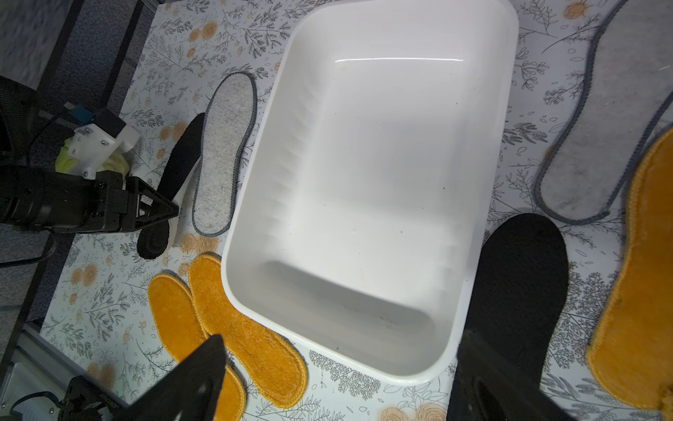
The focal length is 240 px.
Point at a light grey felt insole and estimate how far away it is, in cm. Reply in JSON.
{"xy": [230, 113], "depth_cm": 40.8}
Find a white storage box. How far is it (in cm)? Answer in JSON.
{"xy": [353, 244], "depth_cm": 28.9}
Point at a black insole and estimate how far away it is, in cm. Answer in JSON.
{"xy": [519, 291], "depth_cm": 22.9}
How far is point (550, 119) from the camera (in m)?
0.253
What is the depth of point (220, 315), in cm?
32.7
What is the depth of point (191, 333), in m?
0.337
